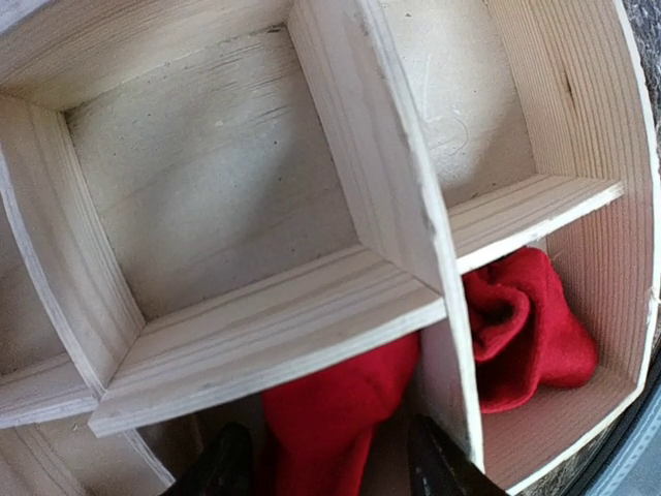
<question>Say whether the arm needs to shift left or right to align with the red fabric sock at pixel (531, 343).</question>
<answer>right</answer>
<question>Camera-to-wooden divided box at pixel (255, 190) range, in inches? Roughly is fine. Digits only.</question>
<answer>4</answer>
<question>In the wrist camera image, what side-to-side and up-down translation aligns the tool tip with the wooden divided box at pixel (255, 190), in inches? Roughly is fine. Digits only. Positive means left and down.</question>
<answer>[1, -2]</answer>
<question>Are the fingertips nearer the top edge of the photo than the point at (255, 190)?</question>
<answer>no</answer>
